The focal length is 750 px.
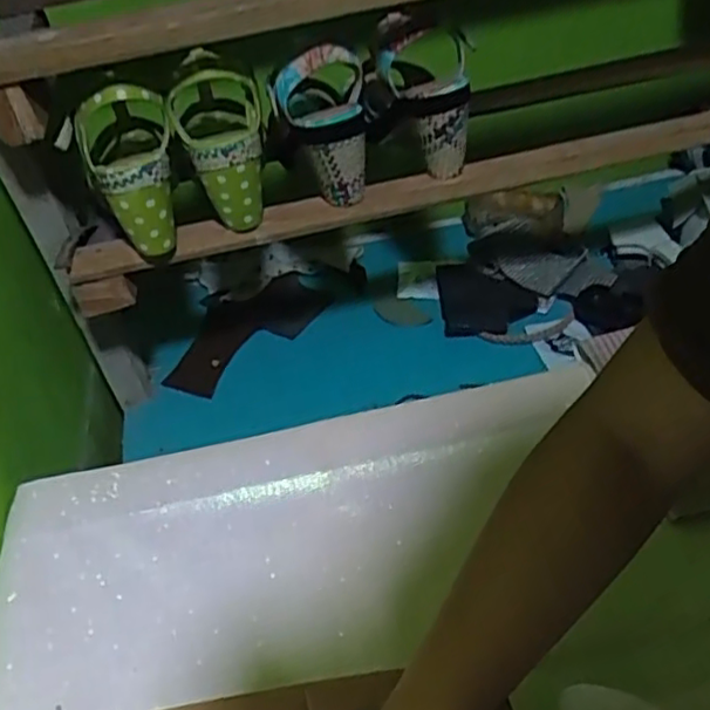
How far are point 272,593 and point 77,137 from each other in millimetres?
407

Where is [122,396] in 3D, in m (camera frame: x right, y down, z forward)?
(-0.267, 0.048, 0.864)

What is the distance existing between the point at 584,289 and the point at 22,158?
616 millimetres

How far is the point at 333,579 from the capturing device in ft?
1.86

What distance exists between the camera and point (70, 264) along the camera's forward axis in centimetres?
68.8

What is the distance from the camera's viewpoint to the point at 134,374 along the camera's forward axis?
860mm

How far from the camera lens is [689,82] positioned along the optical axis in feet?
3.11

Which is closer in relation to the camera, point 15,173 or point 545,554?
point 545,554

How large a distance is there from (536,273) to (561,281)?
3.3cm

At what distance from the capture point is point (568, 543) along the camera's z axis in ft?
1.14

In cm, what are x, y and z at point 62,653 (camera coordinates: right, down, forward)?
(-20.7, 21.1, 53.2)

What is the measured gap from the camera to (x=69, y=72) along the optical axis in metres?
0.57

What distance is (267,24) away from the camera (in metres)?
0.57

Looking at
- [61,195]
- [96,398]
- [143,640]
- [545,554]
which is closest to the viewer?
[545,554]

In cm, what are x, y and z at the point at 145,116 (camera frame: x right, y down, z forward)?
(-20.7, -23.6, 74.2)

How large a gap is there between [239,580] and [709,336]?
14.91 inches

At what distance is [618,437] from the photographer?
349 mm

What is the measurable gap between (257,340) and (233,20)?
1.438 feet

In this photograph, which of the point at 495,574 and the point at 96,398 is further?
the point at 96,398

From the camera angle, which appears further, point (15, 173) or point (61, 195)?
point (61, 195)

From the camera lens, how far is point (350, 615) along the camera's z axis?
56.1cm

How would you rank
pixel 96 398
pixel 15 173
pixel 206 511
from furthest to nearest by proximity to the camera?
pixel 96 398, pixel 15 173, pixel 206 511

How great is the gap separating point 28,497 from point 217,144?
0.33m
